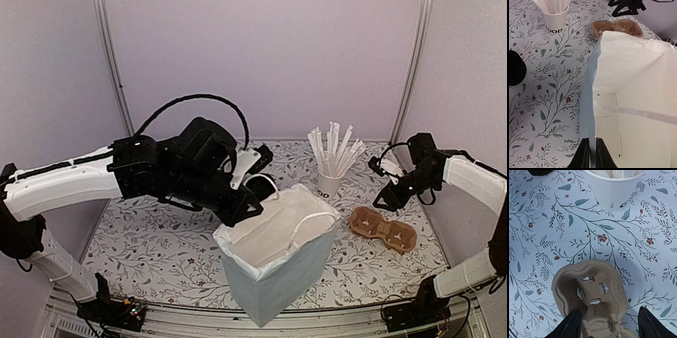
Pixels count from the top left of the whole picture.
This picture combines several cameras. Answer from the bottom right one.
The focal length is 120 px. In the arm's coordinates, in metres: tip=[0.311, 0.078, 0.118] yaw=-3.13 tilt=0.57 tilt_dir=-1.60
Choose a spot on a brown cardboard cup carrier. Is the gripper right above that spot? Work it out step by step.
Brown cardboard cup carrier: at (587, 292)
Going straight down, the gripper lands at: (607, 291)
Error right in the picture ≈ -0.035 m
Error up in the picture ≈ -0.003 m
Picture right, in the arm's axes = (cos(yaw), sin(yaw)) = (cos(-3.13), sin(-3.13)) = (-1.000, -0.012)
Picture up, in the arm's axes = (-sin(yaw), cos(yaw)) = (0.012, -1.000)
Move = error right × picture right + error up × picture up = -0.035 × (-1.000, -0.012) + (-0.003) × (0.012, -1.000) = (0.035, 0.003) m
Goal = tip + move = (0.311, 0.078) + (0.035, 0.003) = (0.346, 0.081) m
Distance to move = √(0.035² + 0.003²) = 0.035 m
Lined up (within 0.02 m)? 0.035 ≥ 0.02, so no
